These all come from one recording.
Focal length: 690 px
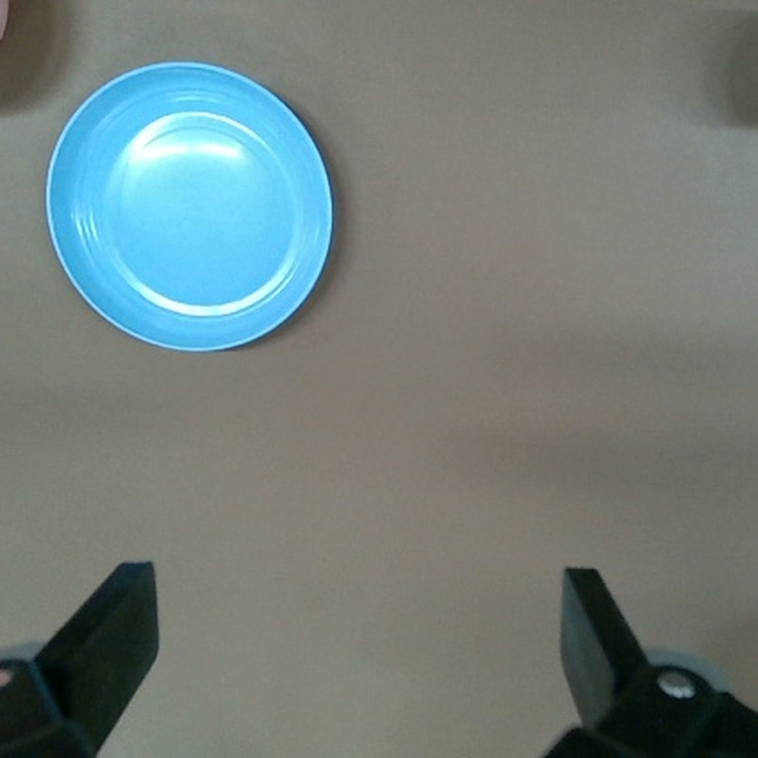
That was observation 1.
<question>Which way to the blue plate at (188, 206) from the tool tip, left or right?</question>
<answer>left</answer>
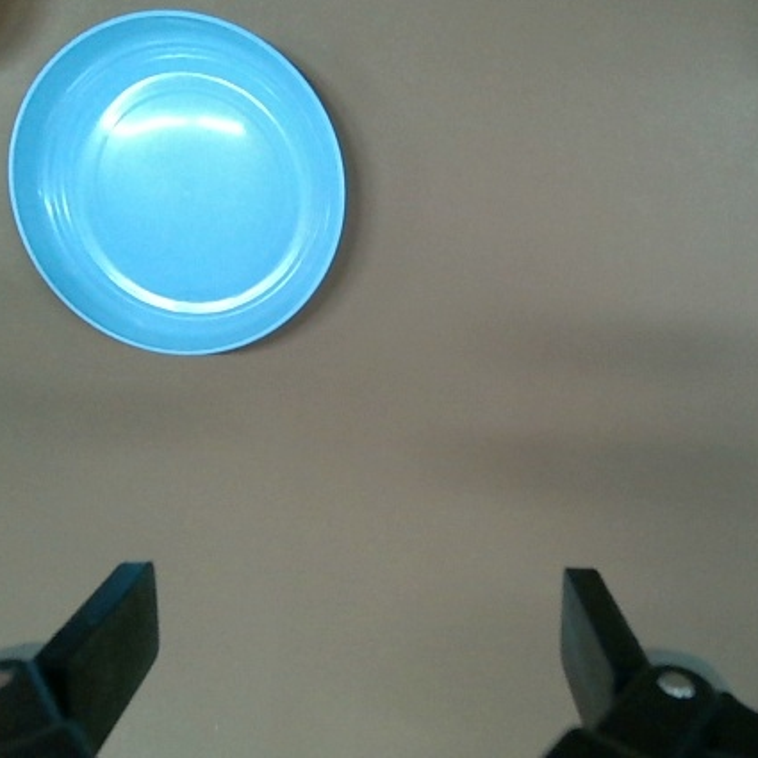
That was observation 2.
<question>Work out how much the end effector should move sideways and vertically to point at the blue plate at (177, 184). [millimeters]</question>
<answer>130 left; 120 up</answer>
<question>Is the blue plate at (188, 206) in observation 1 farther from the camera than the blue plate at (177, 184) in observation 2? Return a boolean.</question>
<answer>true</answer>
